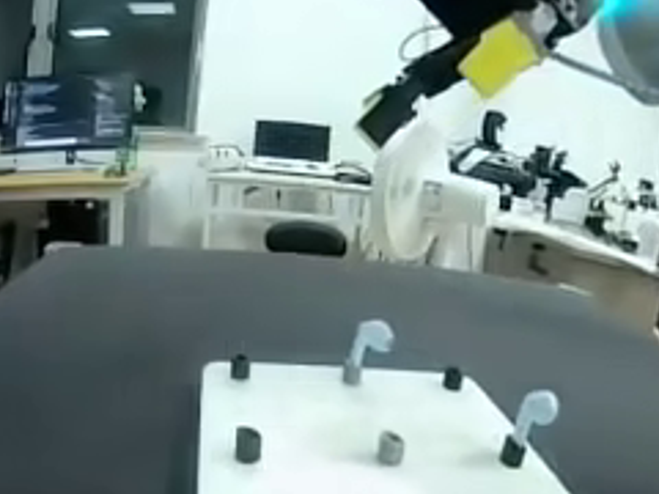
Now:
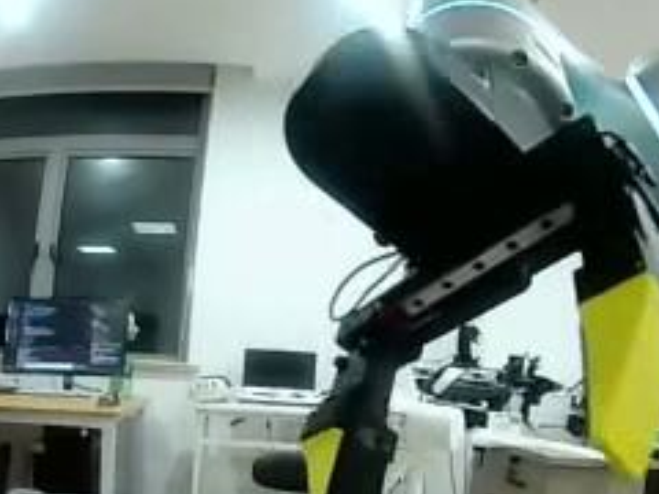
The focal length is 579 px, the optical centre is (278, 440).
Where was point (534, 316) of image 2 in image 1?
[558, 102]
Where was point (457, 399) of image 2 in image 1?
[482, 178]
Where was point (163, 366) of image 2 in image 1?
[170, 138]
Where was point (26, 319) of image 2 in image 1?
[25, 99]
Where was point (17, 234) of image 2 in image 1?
[12, 17]
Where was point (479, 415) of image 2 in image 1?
[503, 199]
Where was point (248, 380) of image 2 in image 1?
[260, 149]
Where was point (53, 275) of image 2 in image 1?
[52, 55]
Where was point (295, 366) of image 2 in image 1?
[309, 138]
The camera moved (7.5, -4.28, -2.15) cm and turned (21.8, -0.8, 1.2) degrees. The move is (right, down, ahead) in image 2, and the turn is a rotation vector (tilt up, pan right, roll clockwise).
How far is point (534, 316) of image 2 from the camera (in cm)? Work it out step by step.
Same point in image 1: (558, 102)
Lens distortion: too large to triangulate
Estimated depth ~ 270.7 cm
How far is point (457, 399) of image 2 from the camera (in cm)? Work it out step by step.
Same point in image 1: (482, 178)
Lens distortion: too large to triangulate
Estimated depth ~ 179.9 cm
